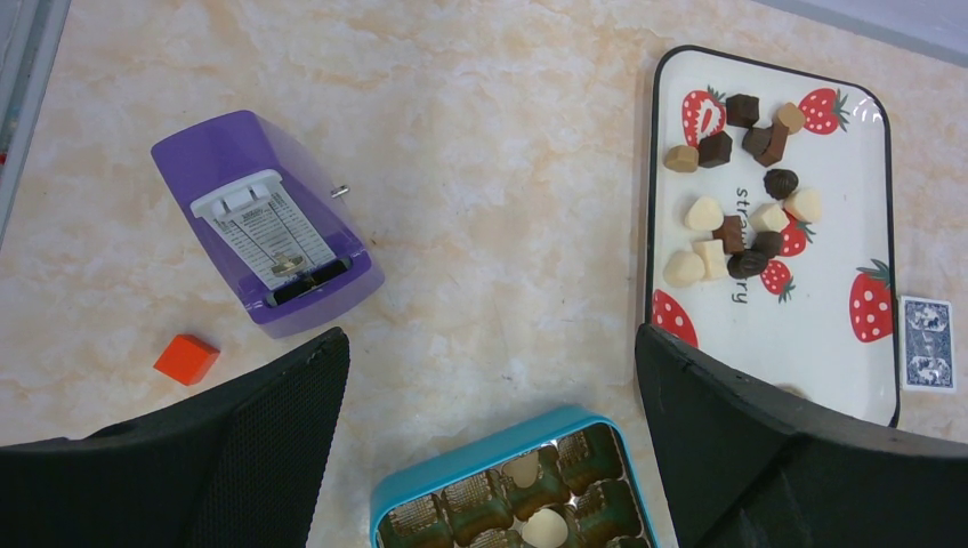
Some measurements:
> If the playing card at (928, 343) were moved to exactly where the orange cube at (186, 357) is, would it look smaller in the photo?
no
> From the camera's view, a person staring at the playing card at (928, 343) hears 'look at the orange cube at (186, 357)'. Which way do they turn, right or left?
left
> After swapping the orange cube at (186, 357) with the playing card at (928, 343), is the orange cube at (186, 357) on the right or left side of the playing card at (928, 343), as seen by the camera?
right
